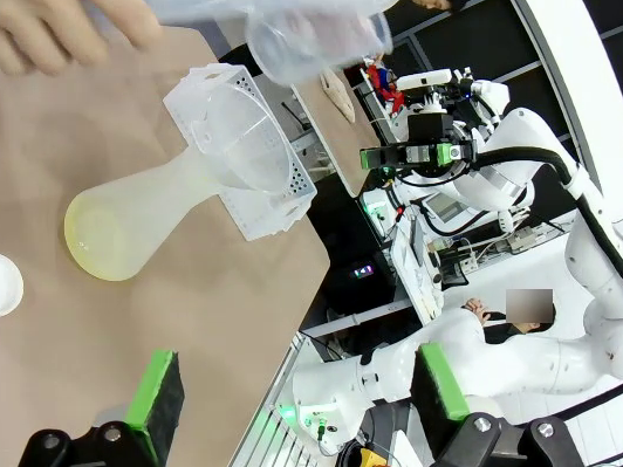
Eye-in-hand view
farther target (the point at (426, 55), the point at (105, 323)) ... point at (426, 55)
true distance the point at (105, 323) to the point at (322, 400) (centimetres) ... 53.4
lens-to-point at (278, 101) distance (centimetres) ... 366.0
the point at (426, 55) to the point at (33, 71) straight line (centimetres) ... 424.1
